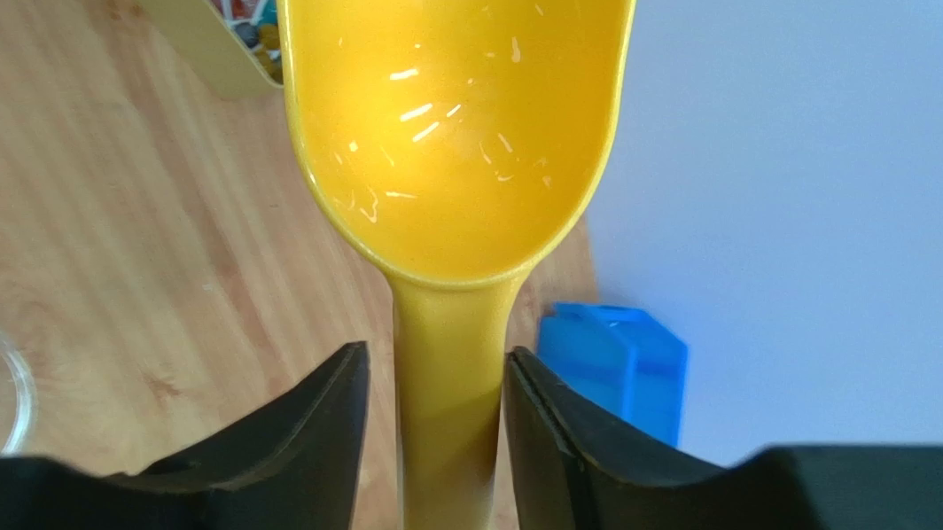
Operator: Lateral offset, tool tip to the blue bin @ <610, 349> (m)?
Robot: Looks like 0.167 m to the right.
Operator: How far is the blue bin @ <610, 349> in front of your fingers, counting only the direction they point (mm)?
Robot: 221 mm from the fingertips.
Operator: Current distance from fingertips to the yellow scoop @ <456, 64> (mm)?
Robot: About 73 mm straight-line.
